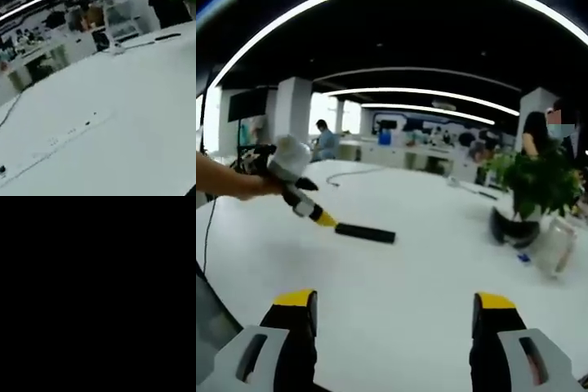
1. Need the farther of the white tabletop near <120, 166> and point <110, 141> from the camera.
Point <110, 141> is the farther one.
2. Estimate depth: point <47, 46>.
Roughly 2.42 metres.
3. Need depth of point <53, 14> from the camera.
About 3.89 metres.
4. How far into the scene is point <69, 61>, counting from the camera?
I'd say 2.43 metres.
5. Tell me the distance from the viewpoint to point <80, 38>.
Depth: 2.39 metres.
